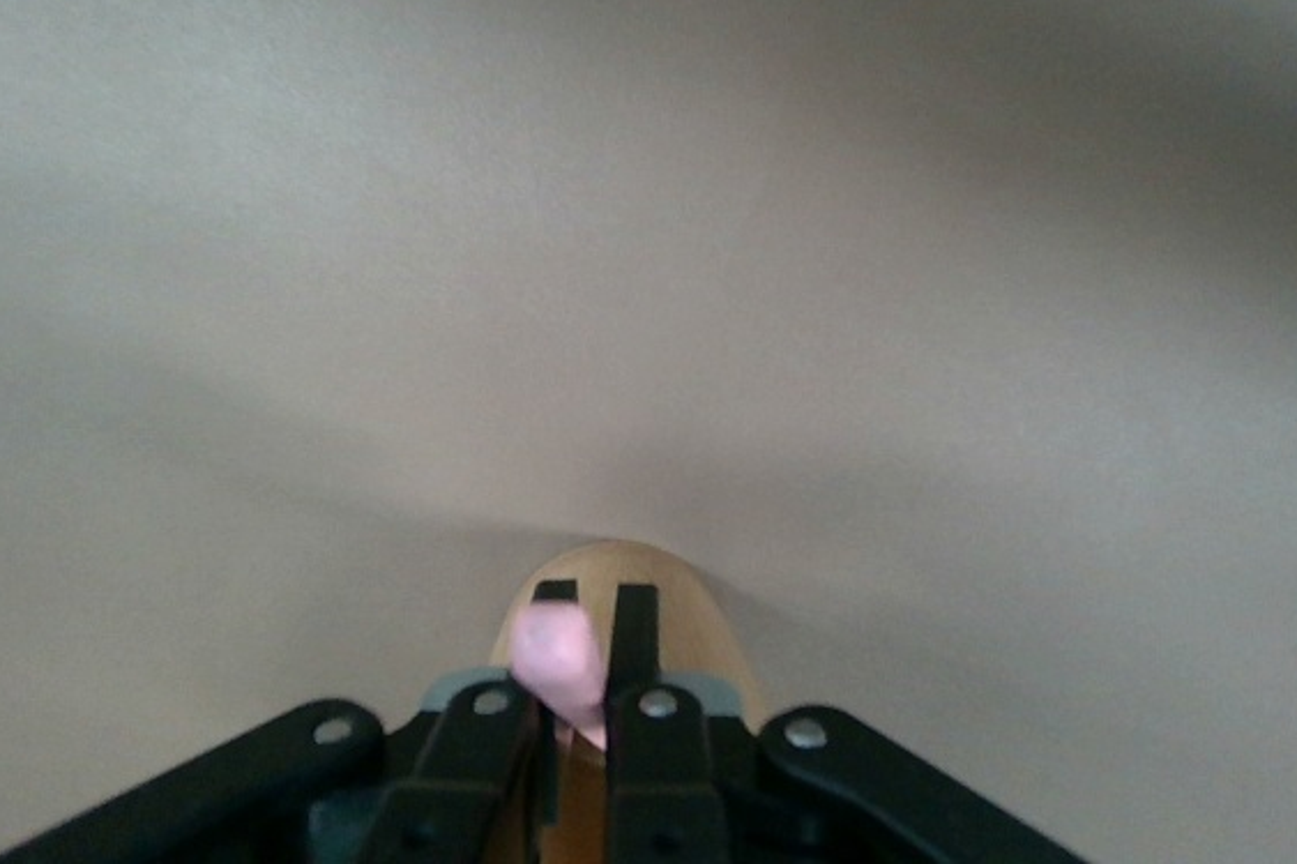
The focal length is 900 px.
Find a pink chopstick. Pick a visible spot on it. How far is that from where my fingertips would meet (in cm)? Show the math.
Where the fingertips would meet: pixel (601, 639), depth ≈ 16.4 cm
Pink chopstick: pixel (554, 667), depth ≈ 12.9 cm
Ahead = object depth - fingertip depth = 12.9 - 16.4 = -3.5 cm
Right of the fingertips ≈ -0.5 cm
Down from the fingertips ≈ -0.9 cm
Total distance = sqrt(ahead^2 + right^2 + down^2) = sqrt((-3.5)^2 + (-0.5)^2 + (-0.9)^2) = 3.6 cm
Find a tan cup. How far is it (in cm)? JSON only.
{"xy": [692, 630], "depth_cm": 28.9}
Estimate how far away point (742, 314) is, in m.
0.312
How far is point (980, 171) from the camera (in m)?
0.316
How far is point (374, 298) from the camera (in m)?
0.305
